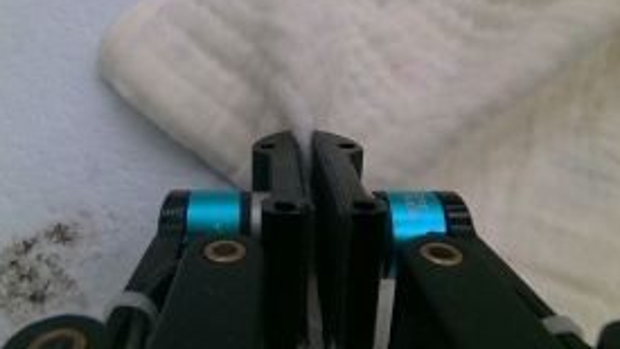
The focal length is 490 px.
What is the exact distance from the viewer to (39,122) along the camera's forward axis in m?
0.116

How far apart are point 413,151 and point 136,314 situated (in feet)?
0.231

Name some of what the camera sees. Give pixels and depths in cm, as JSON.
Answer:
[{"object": "cloth", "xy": [454, 50], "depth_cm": 13.7}]

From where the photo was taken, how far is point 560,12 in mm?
144

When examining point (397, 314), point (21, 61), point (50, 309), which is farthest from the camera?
point (21, 61)

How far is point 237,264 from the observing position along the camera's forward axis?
68 millimetres

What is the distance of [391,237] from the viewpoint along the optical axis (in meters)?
0.081

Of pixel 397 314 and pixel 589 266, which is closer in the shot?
pixel 397 314

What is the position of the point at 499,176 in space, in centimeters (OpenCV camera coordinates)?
(4.2, 0.0, 11.5)

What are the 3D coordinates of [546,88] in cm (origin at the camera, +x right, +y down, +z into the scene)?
(6.1, -2.3, 13.4)

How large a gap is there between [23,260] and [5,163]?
2.5 centimetres

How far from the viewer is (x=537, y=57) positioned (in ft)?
0.433

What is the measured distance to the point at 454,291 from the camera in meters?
0.066

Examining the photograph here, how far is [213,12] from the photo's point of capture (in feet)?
0.424

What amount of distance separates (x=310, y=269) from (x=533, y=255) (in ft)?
0.156

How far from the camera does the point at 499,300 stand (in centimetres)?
6.5

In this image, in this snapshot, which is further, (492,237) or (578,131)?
(578,131)

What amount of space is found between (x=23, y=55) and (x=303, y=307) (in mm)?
101
